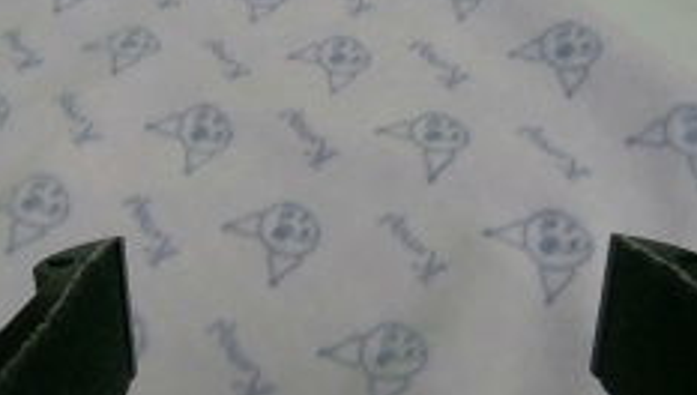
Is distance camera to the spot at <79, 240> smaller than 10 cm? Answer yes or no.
no

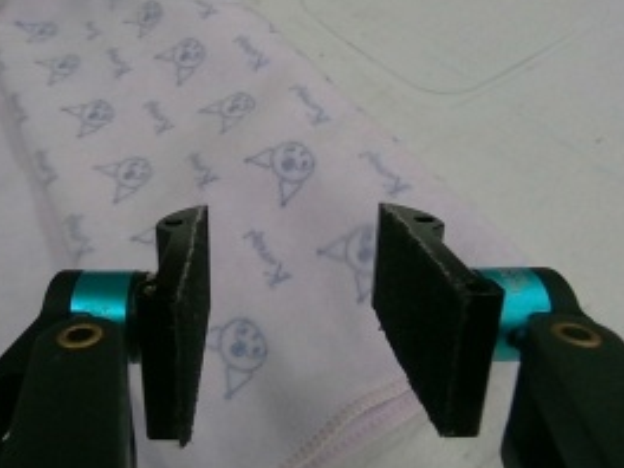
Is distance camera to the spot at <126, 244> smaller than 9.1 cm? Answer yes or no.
no

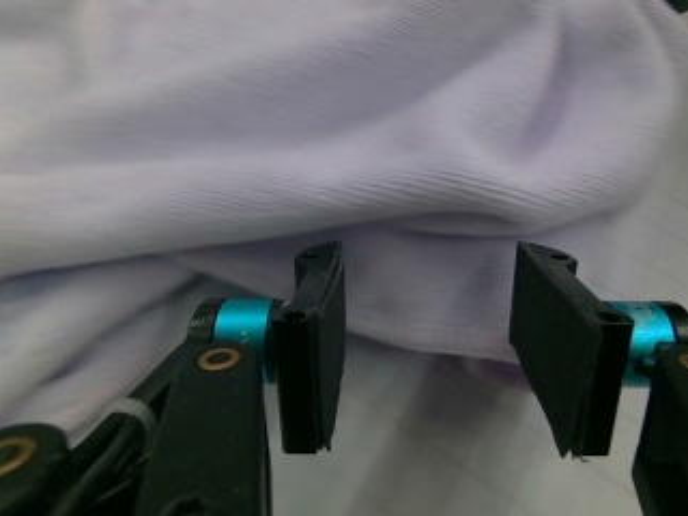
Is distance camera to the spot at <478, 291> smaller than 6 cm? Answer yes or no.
no

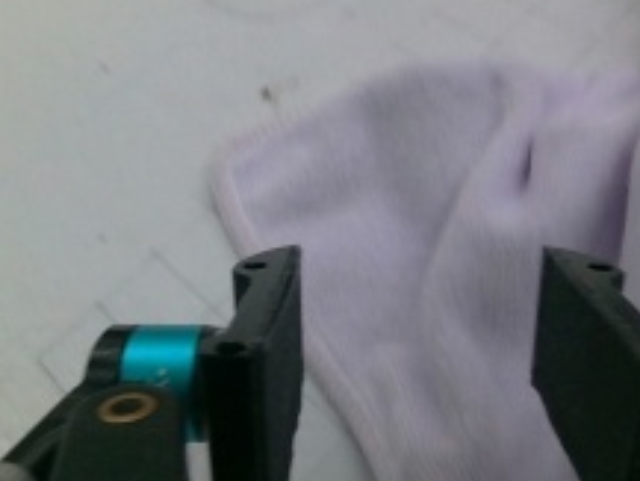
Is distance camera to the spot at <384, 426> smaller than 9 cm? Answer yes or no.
no

